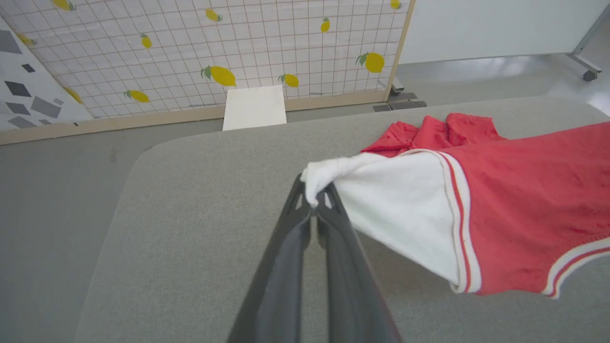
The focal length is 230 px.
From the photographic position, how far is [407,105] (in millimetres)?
1073

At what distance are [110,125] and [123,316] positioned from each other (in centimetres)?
101.6

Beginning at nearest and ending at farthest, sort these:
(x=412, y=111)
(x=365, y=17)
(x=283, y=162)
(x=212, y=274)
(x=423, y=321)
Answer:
(x=423, y=321)
(x=212, y=274)
(x=283, y=162)
(x=412, y=111)
(x=365, y=17)

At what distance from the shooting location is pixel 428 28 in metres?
1.038

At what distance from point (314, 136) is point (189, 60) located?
0.645 metres

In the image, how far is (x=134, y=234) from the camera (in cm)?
36.1

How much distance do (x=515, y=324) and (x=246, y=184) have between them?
1.366 feet

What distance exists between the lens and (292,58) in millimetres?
879

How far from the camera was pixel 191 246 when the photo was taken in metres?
0.338

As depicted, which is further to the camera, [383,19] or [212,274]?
[383,19]

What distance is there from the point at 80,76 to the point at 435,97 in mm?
1483

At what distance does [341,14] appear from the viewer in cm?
77.5

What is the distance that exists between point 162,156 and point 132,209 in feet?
0.383

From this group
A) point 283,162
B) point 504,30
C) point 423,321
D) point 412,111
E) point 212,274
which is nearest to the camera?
point 423,321

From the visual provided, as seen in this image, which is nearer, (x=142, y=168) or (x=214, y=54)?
(x=142, y=168)

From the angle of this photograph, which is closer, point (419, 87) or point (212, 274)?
point (212, 274)

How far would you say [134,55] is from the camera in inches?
30.90

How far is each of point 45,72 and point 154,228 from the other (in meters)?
0.901

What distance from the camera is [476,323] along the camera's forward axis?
0.271m

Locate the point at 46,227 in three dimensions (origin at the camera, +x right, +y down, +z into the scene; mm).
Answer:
(-908, 231, 770)

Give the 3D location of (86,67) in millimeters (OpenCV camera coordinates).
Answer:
(-771, -339, 790)

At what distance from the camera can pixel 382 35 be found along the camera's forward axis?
2.794ft

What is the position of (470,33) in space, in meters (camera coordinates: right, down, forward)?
(0.799, -0.622, 1.081)
